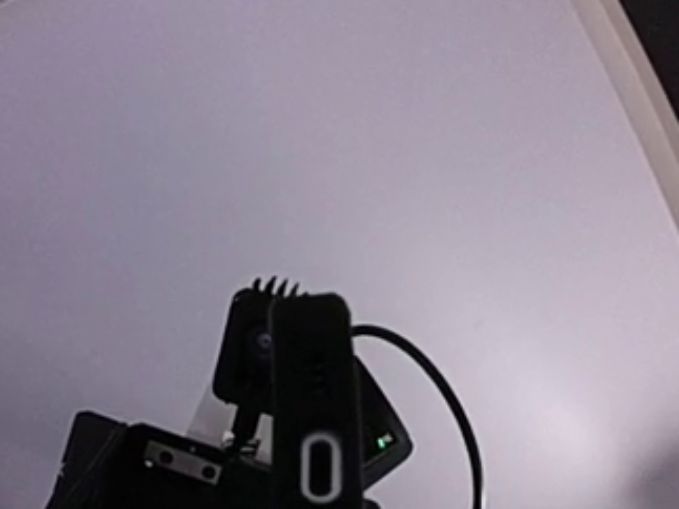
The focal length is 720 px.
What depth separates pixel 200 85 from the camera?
0.778 meters

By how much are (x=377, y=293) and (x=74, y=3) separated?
483 millimetres

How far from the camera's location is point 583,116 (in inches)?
34.28

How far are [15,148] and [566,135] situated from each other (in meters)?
0.656

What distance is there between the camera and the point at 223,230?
0.778 meters

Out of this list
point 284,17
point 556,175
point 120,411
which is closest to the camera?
point 120,411

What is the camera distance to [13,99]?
735 millimetres

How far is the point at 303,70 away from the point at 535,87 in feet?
0.949

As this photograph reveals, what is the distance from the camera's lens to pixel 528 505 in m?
0.842

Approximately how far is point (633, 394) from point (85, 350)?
68.1 cm

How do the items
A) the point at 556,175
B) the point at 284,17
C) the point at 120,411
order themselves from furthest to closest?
the point at 556,175 > the point at 284,17 > the point at 120,411

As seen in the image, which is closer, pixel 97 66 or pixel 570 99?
pixel 97 66

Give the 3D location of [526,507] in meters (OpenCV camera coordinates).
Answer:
(0.238, 0.314, 0.841)

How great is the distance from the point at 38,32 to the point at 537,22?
60.5cm

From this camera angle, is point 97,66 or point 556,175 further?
point 556,175

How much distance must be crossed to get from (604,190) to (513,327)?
0.704 feet

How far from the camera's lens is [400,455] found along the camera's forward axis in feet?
1.271

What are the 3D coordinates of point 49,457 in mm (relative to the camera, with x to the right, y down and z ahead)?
(-322, 225, 731)

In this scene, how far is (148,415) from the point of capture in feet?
2.476

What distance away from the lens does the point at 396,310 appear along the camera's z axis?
814 mm

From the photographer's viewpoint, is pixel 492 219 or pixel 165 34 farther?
pixel 492 219

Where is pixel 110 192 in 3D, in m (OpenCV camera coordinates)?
(-0.250, -0.069, 0.755)

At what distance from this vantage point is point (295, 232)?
794 millimetres
